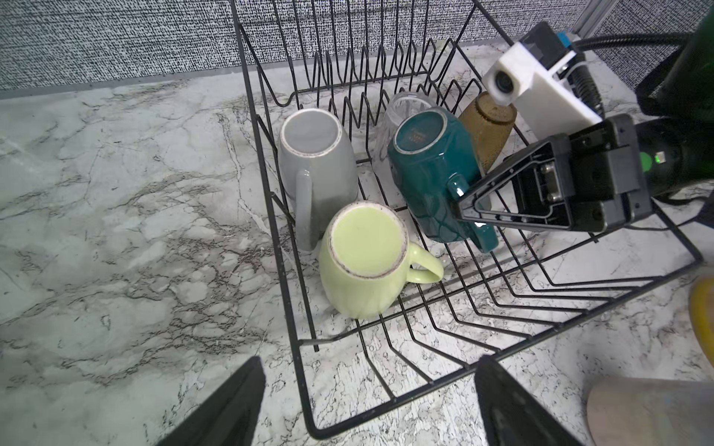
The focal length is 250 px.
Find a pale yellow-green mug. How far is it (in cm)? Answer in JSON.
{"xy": [368, 251], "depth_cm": 17.2}
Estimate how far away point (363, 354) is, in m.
0.261
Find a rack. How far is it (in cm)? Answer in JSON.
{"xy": [499, 304], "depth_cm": 29.4}
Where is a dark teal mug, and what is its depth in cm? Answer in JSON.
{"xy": [435, 168], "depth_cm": 19.3}
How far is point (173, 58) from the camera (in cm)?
41.0
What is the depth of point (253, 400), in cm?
8.6
